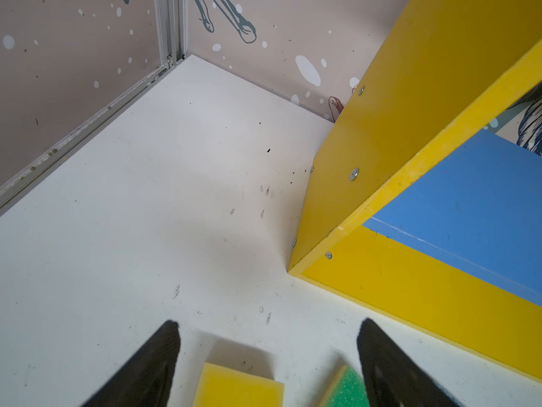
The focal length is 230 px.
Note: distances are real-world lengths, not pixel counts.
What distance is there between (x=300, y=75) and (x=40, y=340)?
498mm

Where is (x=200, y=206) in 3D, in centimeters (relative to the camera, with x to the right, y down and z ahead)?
(-9.0, 0.3, 28.7)

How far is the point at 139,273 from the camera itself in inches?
9.10

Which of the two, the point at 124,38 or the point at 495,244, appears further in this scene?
the point at 124,38

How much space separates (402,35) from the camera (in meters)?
0.199

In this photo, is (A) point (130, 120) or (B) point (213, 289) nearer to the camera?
(B) point (213, 289)

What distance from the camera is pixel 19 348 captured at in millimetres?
182

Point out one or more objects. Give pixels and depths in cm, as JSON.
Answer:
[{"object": "yellow sponge", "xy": [238, 386], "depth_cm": 18.5}]

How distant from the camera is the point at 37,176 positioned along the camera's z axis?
29.7 centimetres

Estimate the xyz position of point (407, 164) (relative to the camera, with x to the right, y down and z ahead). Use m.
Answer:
(0.072, -0.019, 0.121)

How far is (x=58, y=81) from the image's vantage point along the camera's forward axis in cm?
29.2

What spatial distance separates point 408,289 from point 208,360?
251 mm

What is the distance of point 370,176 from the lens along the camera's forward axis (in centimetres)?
15.6

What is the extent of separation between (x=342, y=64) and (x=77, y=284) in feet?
1.593

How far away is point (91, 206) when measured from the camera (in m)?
0.250

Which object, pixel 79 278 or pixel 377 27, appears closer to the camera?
pixel 79 278

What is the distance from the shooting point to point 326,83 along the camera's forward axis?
1.466ft

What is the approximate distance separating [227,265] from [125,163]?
0.585ft
